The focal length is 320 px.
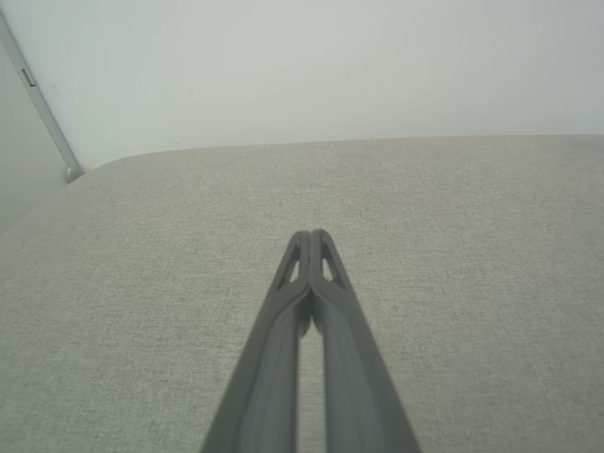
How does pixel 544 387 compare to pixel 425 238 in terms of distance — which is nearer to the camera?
pixel 544 387

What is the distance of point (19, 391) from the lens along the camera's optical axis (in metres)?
0.206

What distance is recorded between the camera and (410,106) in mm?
630

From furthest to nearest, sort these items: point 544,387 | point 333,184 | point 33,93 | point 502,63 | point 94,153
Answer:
point 94,153
point 33,93
point 502,63
point 333,184
point 544,387

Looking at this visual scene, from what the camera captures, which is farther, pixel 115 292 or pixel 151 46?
pixel 151 46

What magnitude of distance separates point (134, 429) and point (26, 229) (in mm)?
311

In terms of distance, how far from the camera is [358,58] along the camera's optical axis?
59.1 cm

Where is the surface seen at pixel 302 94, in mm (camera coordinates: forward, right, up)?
(648, 3, 275)

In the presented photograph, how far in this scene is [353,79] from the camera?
616 mm

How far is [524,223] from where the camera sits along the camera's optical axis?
26.4cm

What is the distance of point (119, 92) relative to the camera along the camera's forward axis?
2.299 ft

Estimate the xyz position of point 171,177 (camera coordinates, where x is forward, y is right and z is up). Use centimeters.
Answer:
(42.5, -17.1, 6.6)

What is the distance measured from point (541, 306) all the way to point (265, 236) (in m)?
0.220

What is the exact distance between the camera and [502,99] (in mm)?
598

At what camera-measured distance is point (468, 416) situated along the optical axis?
0.539ft

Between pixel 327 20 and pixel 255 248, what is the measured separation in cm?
49.7

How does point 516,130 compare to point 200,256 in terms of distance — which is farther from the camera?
point 516,130

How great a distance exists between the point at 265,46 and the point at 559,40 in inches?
21.89

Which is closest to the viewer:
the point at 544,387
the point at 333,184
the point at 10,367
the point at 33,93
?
the point at 544,387

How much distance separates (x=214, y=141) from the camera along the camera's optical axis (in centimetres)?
74.1

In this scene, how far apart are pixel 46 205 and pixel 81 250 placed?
17.2 cm

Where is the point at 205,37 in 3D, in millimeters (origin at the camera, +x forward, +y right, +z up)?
(607, -185, 367)

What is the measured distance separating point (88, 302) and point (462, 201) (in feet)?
1.110
